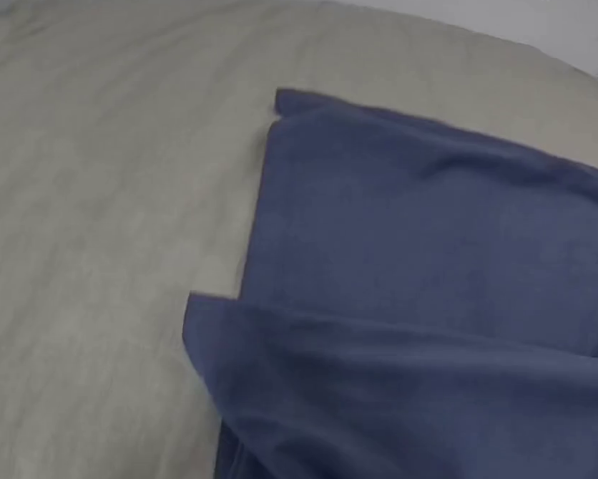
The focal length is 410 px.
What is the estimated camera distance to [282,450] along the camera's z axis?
0.433ft

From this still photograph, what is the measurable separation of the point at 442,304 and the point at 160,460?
0.153 metres

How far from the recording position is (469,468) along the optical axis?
0.138m

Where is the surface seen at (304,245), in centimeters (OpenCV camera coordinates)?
(0.3, 0.3, 21.5)

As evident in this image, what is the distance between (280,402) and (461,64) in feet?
1.850

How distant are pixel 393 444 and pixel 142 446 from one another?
0.099 meters

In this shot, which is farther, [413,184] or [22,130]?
[22,130]

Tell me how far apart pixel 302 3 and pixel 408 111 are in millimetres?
521

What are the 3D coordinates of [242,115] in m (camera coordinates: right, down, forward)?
(-0.042, -0.099, 0.313)

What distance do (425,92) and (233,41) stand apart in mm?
230

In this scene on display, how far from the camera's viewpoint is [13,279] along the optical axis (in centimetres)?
18.2

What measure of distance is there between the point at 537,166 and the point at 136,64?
0.396 meters

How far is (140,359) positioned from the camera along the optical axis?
0.157m

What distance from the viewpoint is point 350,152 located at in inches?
11.27

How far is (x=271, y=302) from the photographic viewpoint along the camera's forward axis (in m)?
0.186

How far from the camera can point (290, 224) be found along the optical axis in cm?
22.6

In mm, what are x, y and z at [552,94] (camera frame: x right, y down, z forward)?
(396, -256, 558)

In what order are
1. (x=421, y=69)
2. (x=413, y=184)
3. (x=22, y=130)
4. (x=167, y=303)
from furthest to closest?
(x=421, y=69)
(x=22, y=130)
(x=413, y=184)
(x=167, y=303)

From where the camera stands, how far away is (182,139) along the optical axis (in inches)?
11.12

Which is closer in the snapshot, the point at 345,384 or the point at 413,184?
the point at 345,384

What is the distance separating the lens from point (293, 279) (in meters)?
0.198

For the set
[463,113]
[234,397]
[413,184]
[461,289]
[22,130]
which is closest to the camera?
[234,397]

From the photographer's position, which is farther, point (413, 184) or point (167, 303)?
point (413, 184)
